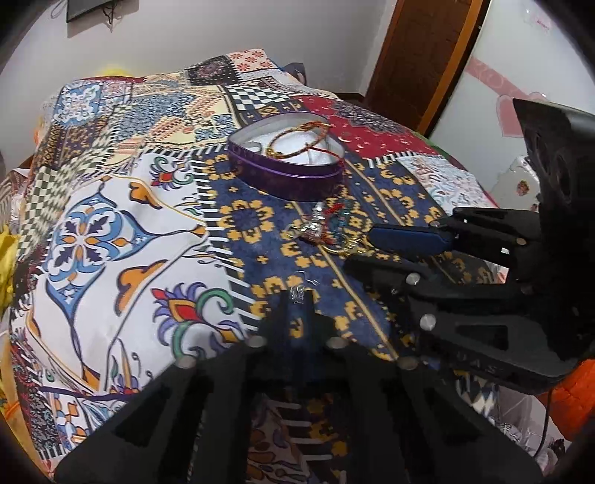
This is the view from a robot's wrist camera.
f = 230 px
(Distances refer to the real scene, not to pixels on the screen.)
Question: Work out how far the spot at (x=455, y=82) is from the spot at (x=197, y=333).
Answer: 127.4 centimeters.

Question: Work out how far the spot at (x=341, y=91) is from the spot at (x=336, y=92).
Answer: 5.9 centimeters.

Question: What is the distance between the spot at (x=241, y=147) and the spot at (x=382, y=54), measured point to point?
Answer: 211.4 centimeters.

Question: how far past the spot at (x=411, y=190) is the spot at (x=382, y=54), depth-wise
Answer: 120.9 centimeters.

